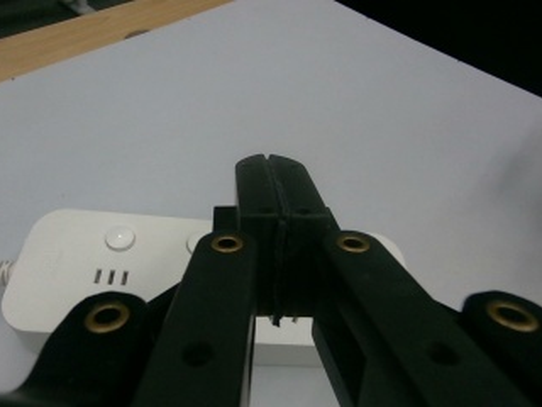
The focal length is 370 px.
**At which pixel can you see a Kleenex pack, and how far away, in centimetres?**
I don't see any Kleenex pack in this image.

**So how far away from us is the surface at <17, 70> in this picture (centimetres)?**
About 32.4 centimetres.

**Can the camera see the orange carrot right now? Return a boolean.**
false

